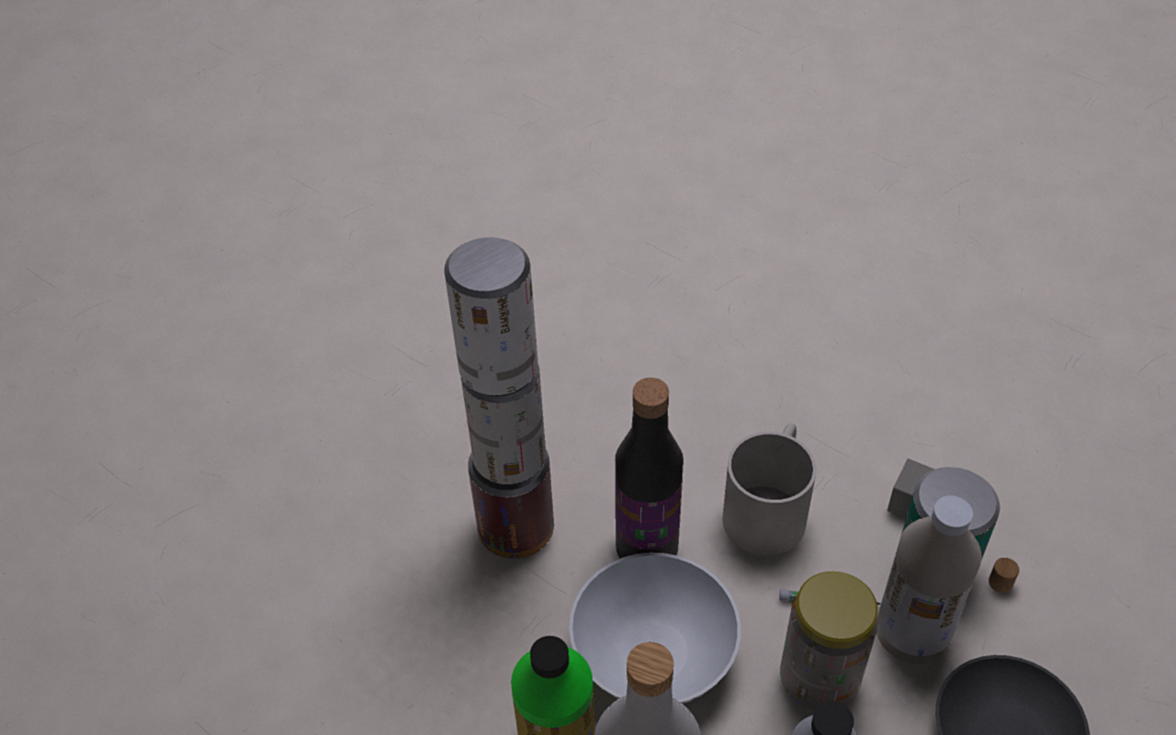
Measured from the camera, the mug at column 769, row 479 is 126.4 centimetres away.
The distance between the camera and the cylinder at column 1003, row 574 comes out to 117.9 centimetres.
In the real scene, the mug at column 769, row 479 and the cylinder at column 1003, row 574 are separated by 23.2 centimetres, point to point.
The camera depth at the spot at column 76, row 92 is 171.7 centimetres.
The can at column 506, row 432 and the bowl at column 658, row 614 sit about 23.5 centimetres from each other.
Along the camera's viewing axis, the spot at column 893, row 619 is 112.3 centimetres out.
